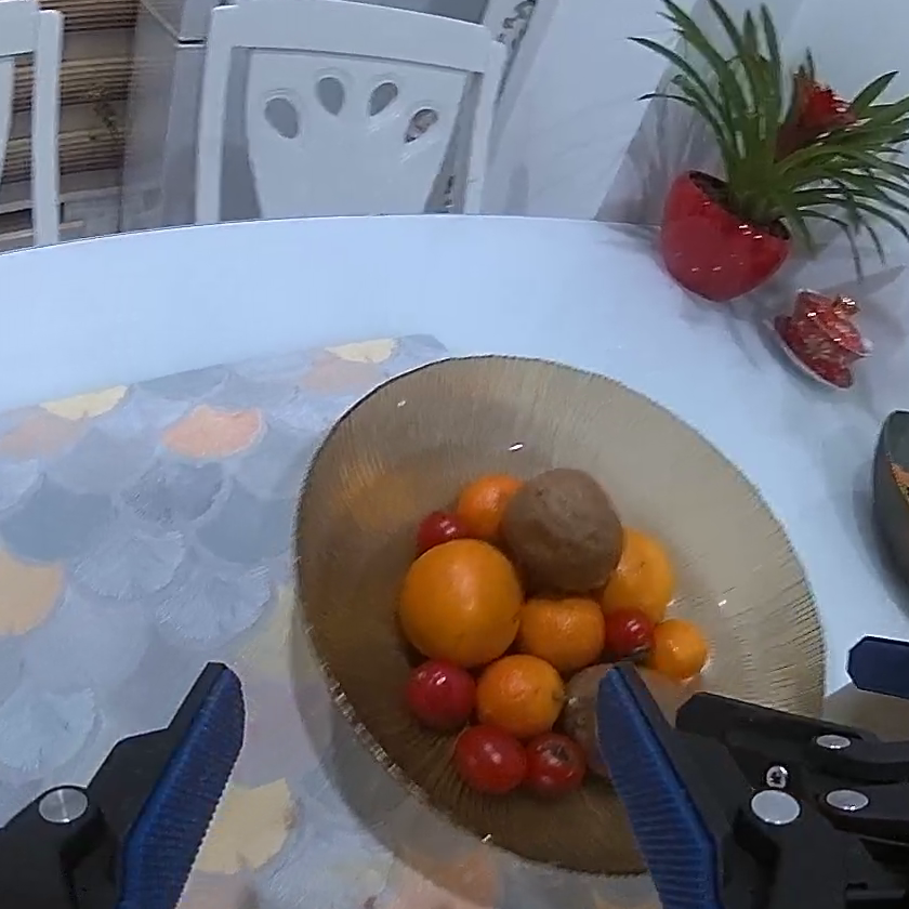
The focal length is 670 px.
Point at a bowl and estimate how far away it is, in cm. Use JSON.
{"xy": [448, 422], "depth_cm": 35.7}
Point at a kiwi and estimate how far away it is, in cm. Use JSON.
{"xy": [563, 534], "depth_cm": 29.6}
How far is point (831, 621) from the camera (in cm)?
42.3
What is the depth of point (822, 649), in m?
0.291
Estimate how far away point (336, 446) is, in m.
0.292
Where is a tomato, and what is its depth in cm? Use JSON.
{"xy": [490, 759], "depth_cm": 25.9}
